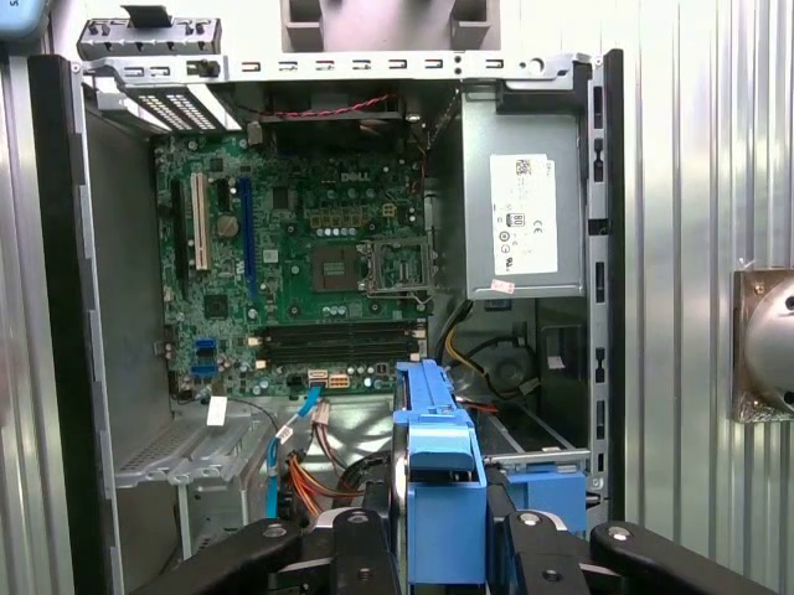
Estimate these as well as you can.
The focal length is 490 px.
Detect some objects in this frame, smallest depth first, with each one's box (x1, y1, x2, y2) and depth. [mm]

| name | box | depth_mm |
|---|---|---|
| gray plastic part | [462, 90, 584, 300] | 317 |
| gray plastic part | [77, 17, 221, 61] | 321 |
| gray plastic part | [450, 0, 491, 50] | 425 |
| gray plastic part | [282, 0, 324, 52] | 426 |
| green motherboard | [154, 134, 433, 398] | 453 |

